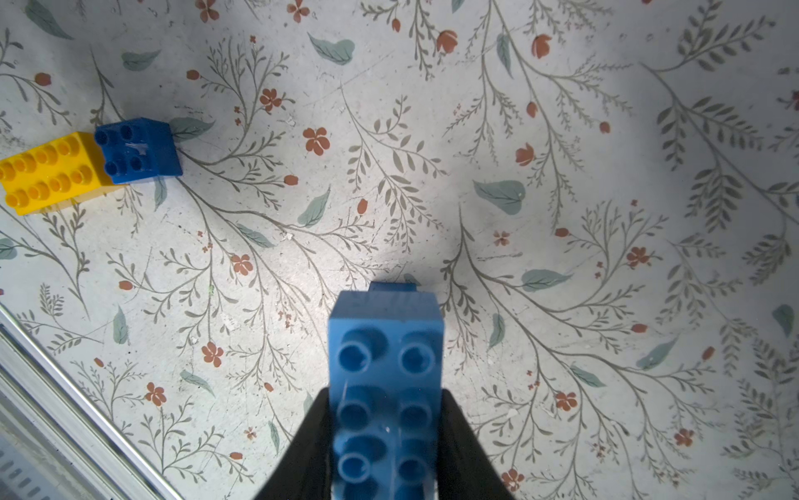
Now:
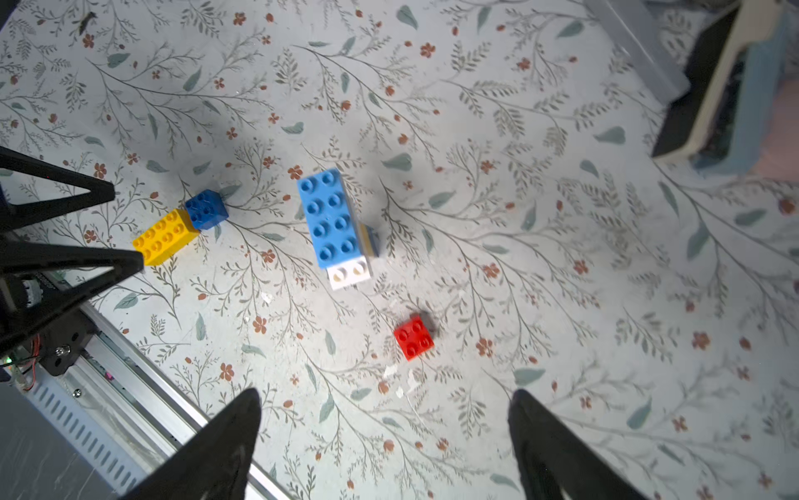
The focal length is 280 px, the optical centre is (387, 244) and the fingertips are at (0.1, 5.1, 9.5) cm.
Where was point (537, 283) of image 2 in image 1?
[617, 436]
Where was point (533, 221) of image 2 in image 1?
[659, 360]
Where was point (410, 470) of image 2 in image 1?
out of view
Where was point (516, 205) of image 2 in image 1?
[648, 330]
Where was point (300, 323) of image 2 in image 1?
[272, 372]
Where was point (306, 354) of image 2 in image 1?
[273, 411]
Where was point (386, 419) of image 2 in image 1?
out of view
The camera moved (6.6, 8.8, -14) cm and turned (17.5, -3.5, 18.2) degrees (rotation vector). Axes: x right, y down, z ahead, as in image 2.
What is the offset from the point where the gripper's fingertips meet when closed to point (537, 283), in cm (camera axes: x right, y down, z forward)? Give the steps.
Same point in image 1: (617, 436)
Lens distortion: small
Without the rotation = (617, 436) rotated by (-17.5, 3.5, -18.2) degrees = (803, 491)
Disparity in x = 803 − 537 = 266 px
Pixels from centre = 803 − 387 = 416 px
Depth = (focal length × move right − pixels from centre × move ahead) / disparity = (280 × 6.6 − 416 × (-14)) / 266 = (1848 − (-5824)) / 266 = 7672 / 266 = 28.8 cm
Right of the camera ≈ 15.5 cm
Down from the camera ≈ 3.7 cm
From the fingertips = (right, down, depth) − fingertips = (15.5, 3.7, 28.8) − (0.1, 5.1, 9.5) = (15.4, -1.4, 19.3) cm
If I closed now, would that point be between the fingertips? no
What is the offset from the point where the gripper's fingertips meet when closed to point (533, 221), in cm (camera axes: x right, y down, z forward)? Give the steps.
Same point in image 1: (659, 360)
Lens distortion: small
Without the rotation = (659, 360) rotated by (-17.5, 3.5, -18.2) degrees = (783, 365)
Disparity in x = 783 − 533 = 250 px
Pixels from centre = 783 − 387 = 396 px
Depth = (focal length × move right − pixels from centre × move ahead) / disparity = (280 × 6.6 − 396 × (-14)) / 250 = (1848 − (-5544)) / 250 = 7392 / 250 = 29.6 cm
Right of the camera = (x − centre x) × depth / focal length = (533 − 387) × 29.6 / 280 = 15.4 cm
Down from the camera = (y − centre y) × depth / focal length = (221 − 244) × 29.6 / 280 = -2.4 cm
From the fingertips = (right, down, depth) − fingertips = (15.4, -2.4, 29.6) − (0.1, 5.1, 9.5) = (15.3, -7.5, 20.1) cm
If I closed now, would that point be between the fingertips? no
